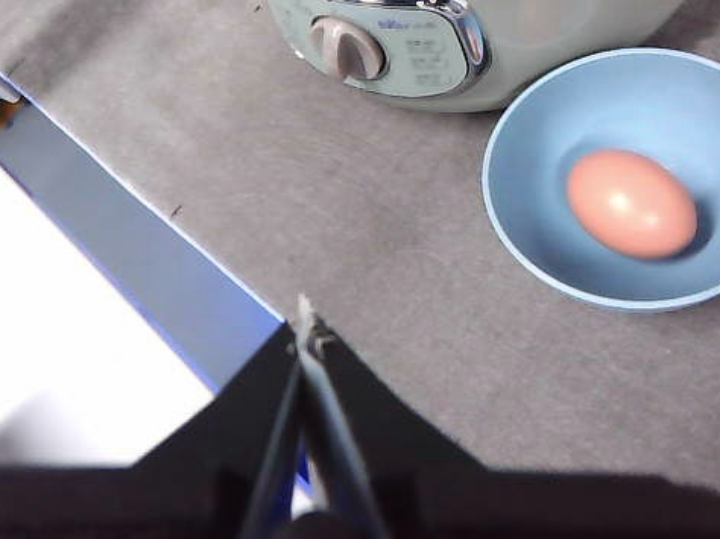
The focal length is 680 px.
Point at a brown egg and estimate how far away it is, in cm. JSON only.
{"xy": [625, 198], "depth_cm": 30.2}
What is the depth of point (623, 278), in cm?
31.1
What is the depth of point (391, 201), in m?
0.384
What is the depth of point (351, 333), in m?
0.359
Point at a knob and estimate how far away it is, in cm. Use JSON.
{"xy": [351, 53], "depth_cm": 32.3}
